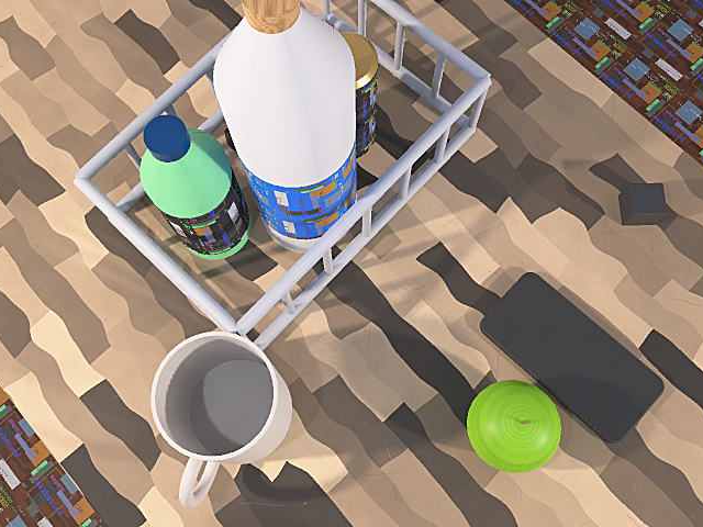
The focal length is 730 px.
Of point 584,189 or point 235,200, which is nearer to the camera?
point 235,200

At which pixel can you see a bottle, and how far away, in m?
(194,188), 0.524 m

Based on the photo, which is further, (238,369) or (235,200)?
(238,369)

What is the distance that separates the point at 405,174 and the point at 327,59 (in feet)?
0.647

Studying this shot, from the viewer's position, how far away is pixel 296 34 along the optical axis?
392mm

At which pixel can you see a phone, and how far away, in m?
(572, 358), 0.620 m

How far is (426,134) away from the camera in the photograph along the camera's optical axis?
1.914 ft

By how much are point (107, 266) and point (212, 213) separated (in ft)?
0.515

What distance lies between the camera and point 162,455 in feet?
1.993

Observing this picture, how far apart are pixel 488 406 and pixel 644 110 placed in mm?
1326

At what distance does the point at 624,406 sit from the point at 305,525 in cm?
27.9

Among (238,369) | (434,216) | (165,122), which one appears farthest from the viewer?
(434,216)

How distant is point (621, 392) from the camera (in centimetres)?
61.2

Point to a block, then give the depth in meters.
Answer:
(643,204), 0.637 meters

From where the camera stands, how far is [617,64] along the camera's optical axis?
171.0 cm

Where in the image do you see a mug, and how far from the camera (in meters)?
[219,406], 0.615 meters

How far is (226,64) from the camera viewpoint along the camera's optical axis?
424 millimetres

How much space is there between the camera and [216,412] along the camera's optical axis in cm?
61.3

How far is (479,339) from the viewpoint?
2.078 ft

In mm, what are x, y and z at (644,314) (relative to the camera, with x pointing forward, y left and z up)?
(639, -252, -44)

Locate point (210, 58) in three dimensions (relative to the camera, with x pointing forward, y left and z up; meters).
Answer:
(0.606, 0.119, 0.172)
